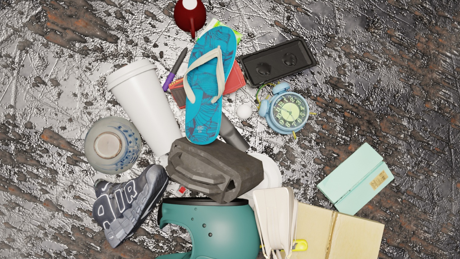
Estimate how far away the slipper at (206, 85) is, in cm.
75.8
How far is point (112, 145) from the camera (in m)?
0.799
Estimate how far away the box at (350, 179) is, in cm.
90.3
